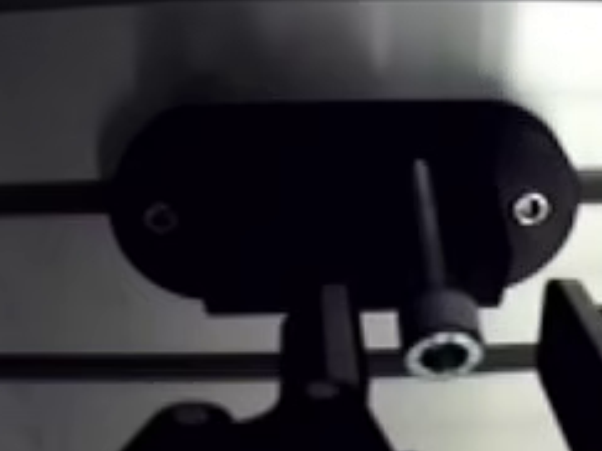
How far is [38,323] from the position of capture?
23.3cm

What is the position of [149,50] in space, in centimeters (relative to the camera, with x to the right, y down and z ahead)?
(-3.2, -3.7, 19.8)

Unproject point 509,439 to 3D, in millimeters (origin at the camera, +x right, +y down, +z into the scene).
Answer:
(58, 59, 255)

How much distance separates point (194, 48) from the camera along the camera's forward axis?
198 mm

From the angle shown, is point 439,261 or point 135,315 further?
point 135,315

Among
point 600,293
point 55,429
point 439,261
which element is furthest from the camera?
point 55,429

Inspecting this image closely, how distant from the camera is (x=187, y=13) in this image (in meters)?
0.194

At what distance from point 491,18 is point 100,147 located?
3.54 inches

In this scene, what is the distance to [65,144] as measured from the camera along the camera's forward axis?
0.208 m

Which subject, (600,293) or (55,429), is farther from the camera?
(55,429)

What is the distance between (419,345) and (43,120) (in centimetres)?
9.7

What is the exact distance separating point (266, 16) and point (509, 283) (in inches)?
3.20

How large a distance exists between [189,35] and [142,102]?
0.019 m

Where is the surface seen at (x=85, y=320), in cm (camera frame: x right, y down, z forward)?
(-5.4, 2.4, 23.3)

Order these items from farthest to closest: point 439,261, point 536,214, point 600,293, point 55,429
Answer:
point 55,429
point 600,293
point 536,214
point 439,261

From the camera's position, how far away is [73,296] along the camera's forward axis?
22.9 cm

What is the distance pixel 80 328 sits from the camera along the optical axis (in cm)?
23.4

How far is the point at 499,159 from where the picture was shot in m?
0.201

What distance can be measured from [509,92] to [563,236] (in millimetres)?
35

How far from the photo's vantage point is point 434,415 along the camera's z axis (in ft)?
0.819

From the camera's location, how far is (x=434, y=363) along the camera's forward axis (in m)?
0.175

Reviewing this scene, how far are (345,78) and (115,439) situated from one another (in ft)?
0.394
